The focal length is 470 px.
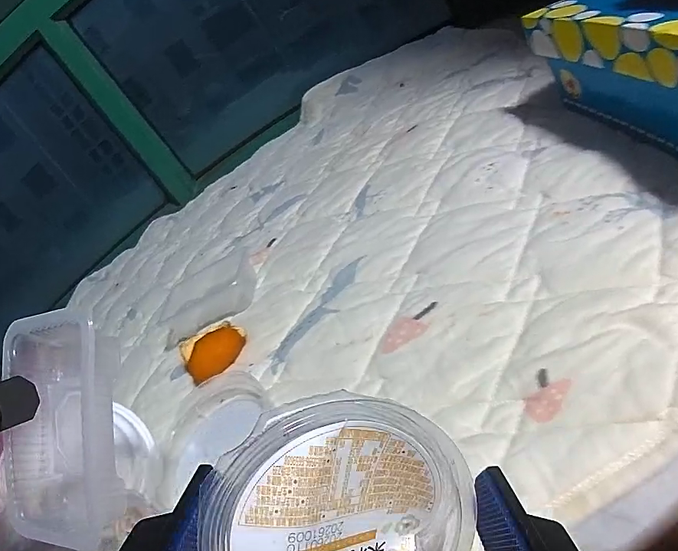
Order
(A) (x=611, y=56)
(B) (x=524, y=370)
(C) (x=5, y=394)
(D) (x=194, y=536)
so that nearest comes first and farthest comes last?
1. (D) (x=194, y=536)
2. (C) (x=5, y=394)
3. (B) (x=524, y=370)
4. (A) (x=611, y=56)

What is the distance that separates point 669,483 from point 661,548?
2.5cm

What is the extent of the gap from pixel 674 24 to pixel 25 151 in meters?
0.860

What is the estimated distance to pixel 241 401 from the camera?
0.921 feet

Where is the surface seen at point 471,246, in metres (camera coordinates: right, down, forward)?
(0.078, -0.019, 0.273)

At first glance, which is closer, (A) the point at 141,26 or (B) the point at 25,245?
(A) the point at 141,26

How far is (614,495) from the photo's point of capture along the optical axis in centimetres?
13.1

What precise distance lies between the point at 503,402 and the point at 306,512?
0.117 metres

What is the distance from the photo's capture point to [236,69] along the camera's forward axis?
722 mm

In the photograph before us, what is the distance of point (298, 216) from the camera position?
17.49 inches

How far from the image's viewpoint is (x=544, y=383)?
17.7 cm

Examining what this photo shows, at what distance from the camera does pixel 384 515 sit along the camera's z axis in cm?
10.2

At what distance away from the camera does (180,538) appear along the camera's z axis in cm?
7.9

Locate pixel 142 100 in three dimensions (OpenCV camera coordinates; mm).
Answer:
(-320, -300, 697)

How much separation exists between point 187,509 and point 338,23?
2.631ft

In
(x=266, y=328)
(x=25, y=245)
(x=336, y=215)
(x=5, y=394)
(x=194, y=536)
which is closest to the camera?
(x=194, y=536)

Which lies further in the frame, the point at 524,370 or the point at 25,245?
the point at 25,245

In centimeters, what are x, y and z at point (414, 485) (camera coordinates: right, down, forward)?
(1.8, 5.0, 10.4)

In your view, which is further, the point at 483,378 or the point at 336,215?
the point at 336,215

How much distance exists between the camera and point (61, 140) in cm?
67.9

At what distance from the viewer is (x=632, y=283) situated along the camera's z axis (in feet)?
0.616

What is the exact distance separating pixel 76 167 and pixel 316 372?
0.673 m

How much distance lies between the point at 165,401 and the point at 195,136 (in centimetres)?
54.9
